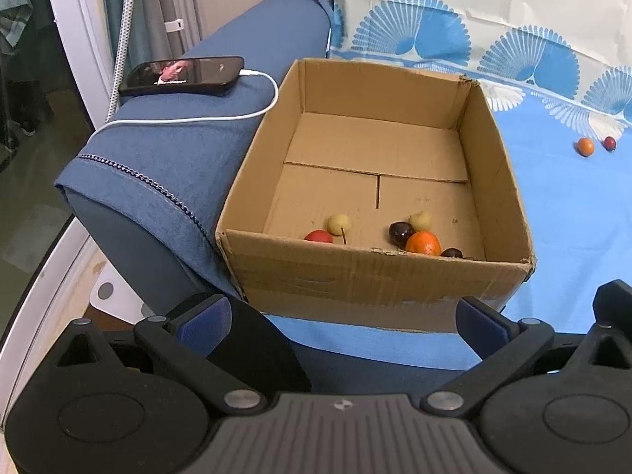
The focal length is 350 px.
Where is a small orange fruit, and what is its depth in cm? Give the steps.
Pixel: (423, 241)
Opposite edges: (407, 240), (439, 244)
Span in the image = √((439 − 407)² + (244 − 240)²) = 32 px
True span ≈ 3.5 cm
Depth = focal length × true span / span in the image = 350 × 3.5 / 32 = 38.3 cm
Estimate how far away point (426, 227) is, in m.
0.40
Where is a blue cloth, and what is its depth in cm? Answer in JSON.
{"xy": [196, 161], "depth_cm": 31.9}
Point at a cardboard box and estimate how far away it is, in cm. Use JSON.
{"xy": [379, 144], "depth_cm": 52.2}
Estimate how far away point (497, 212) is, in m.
0.37
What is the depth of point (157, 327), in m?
0.09
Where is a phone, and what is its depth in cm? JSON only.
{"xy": [188, 75], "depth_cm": 36.7}
